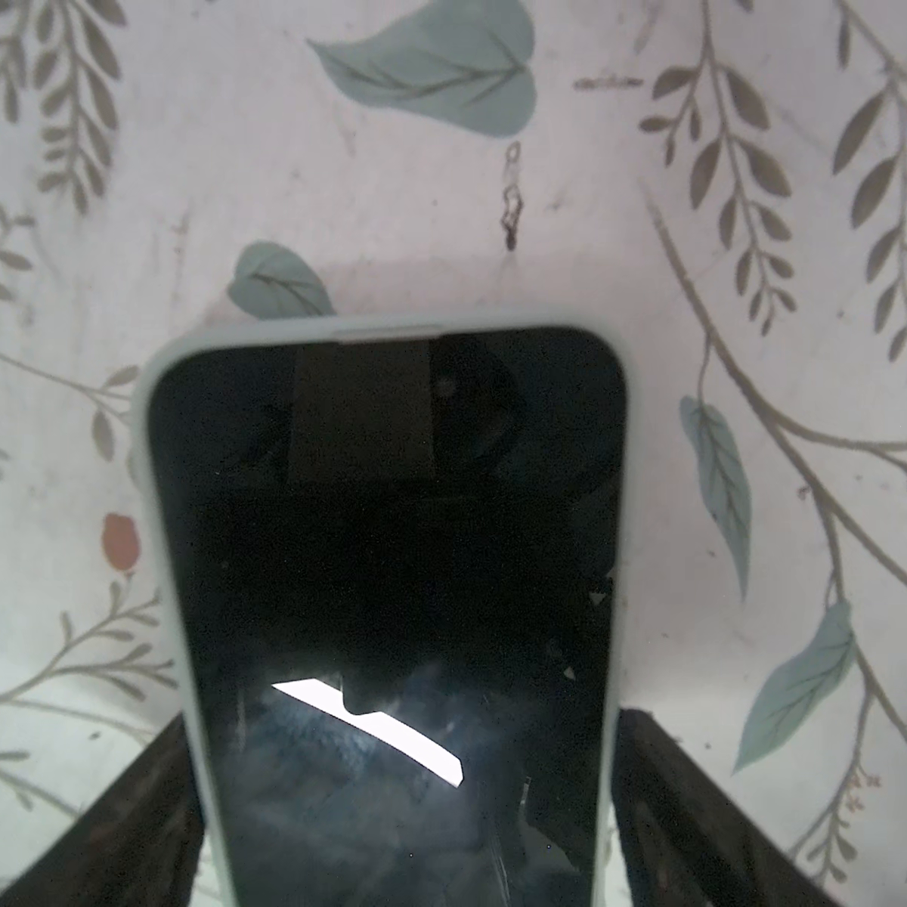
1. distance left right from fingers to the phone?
left by 0.4 cm
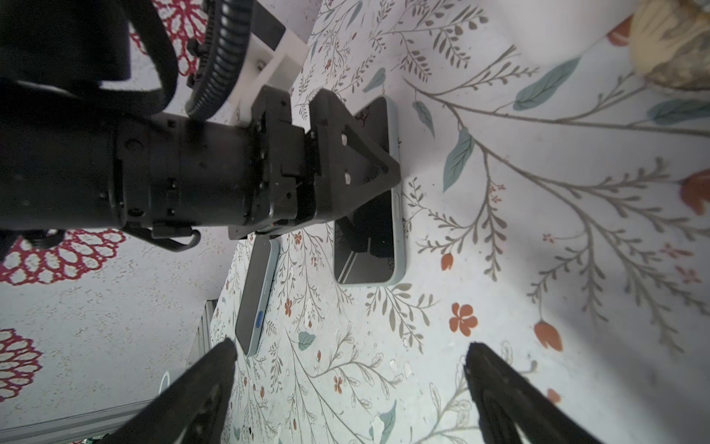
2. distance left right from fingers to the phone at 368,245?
right by 1.1 cm
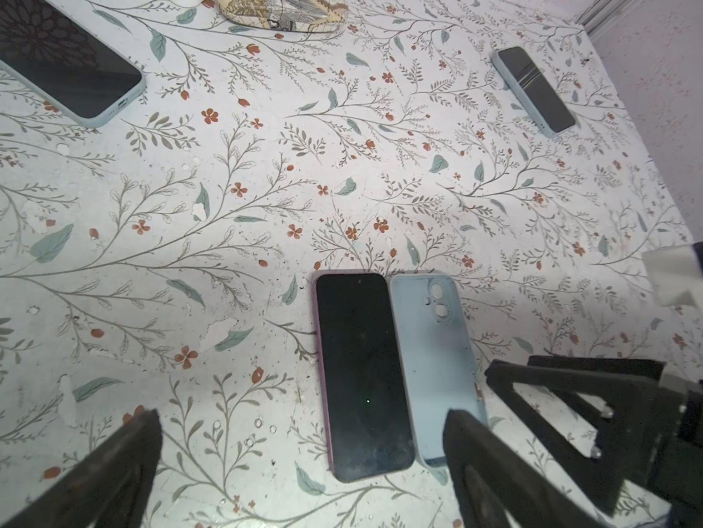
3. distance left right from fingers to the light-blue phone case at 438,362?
right by 11.9 cm
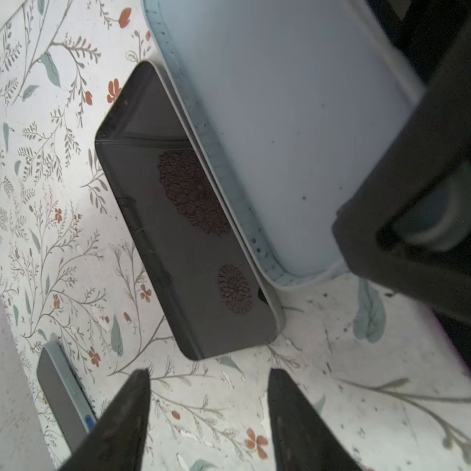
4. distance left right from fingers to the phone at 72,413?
left by 14.5 cm
